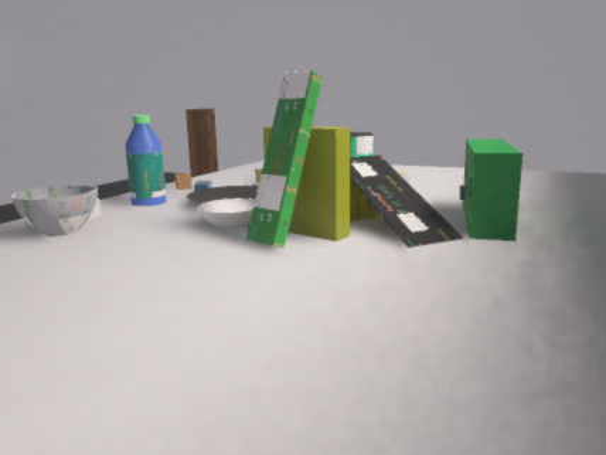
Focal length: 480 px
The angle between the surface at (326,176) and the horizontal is 90°.
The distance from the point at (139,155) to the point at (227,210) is 207 millimeters.
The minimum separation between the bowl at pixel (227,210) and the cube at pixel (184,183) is 275 millimeters.
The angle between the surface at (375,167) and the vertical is 67°.
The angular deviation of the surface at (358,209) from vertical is 0°.
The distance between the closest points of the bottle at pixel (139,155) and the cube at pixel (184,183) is 95 millimeters.
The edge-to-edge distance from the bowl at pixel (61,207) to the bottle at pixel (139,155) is 121 millimeters.
